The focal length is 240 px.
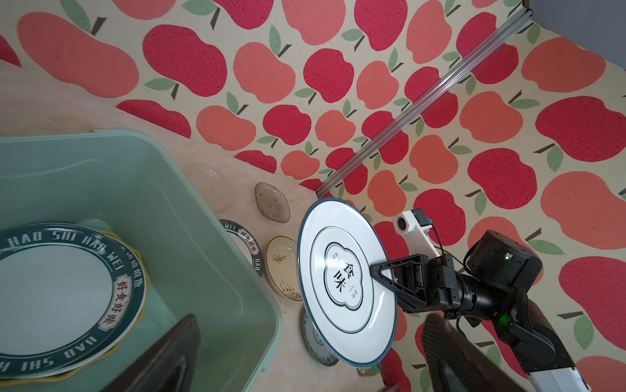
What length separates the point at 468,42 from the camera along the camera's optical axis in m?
0.807

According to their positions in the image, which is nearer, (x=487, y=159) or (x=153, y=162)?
(x=153, y=162)

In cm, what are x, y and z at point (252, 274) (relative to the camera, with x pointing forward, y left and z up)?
(36.9, 9.3, -11.2)

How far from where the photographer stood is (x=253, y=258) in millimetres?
632

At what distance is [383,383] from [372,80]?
2.950 ft

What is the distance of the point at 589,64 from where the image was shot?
641 mm

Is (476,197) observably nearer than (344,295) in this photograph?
No

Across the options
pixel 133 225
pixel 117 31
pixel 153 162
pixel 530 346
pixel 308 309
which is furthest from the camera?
pixel 117 31

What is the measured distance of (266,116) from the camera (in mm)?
769

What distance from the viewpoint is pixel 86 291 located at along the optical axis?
33.8 centimetres

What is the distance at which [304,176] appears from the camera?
3.487ft

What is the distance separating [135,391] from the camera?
62mm

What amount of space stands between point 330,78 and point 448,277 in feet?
2.078

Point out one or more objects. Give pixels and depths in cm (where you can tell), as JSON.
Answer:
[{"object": "brownish glass plate", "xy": [271, 203]}, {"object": "cream plate", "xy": [281, 263], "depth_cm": 70.3}, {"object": "clear glass plate", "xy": [213, 186]}]

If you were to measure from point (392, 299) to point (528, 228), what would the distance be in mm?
580

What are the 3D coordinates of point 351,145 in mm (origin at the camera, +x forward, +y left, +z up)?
(1015, -162, 204)

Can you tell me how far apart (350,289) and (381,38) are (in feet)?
2.316

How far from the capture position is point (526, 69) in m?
0.734
